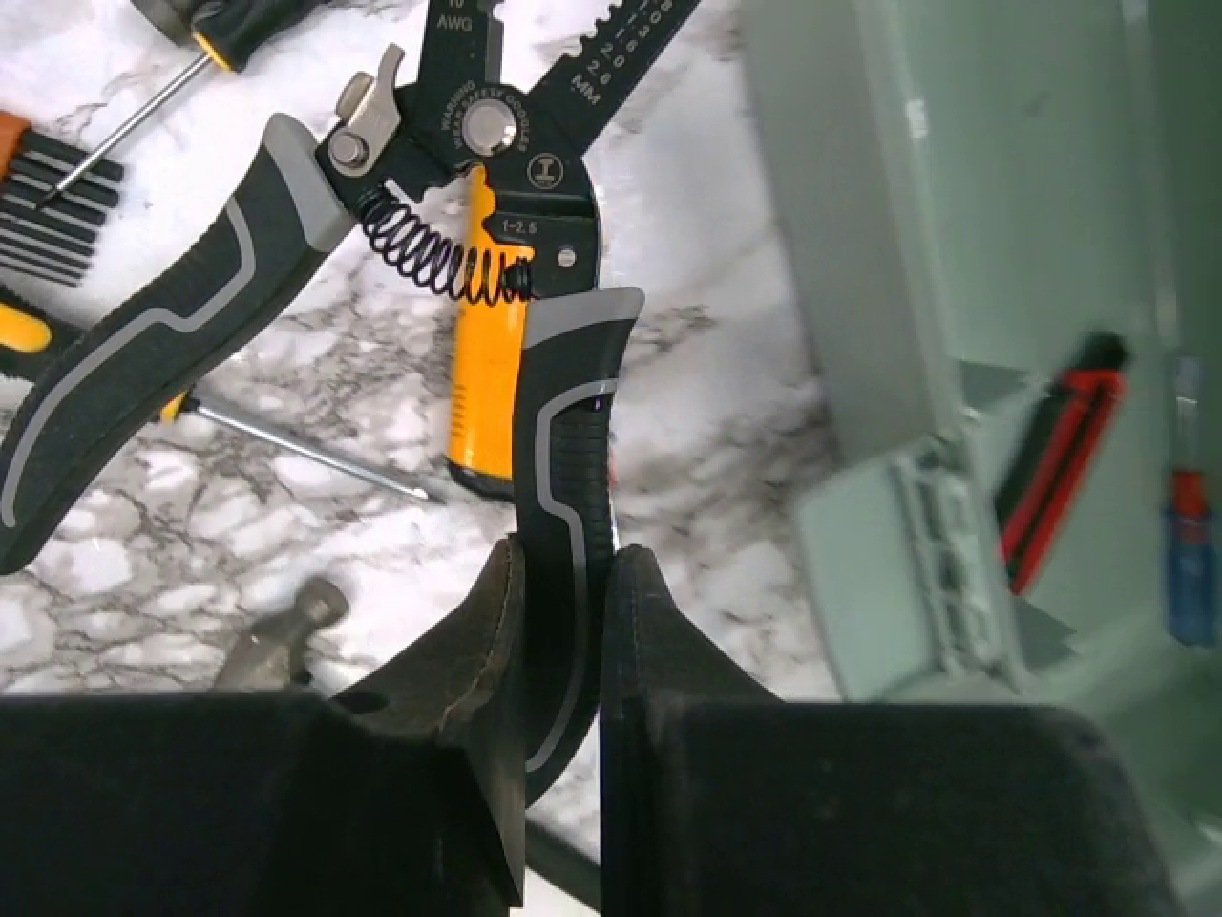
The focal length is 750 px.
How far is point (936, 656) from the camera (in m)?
0.264
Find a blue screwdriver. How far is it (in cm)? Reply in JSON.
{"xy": [1190, 520], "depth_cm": 38.7}
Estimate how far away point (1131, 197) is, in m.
0.346
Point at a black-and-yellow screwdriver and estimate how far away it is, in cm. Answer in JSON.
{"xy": [35, 339], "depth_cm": 23.2}
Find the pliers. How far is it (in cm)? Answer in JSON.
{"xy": [417, 134], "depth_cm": 11.8}
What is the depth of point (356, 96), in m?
0.121
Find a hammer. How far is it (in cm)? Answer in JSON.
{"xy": [264, 660], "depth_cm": 28.1}
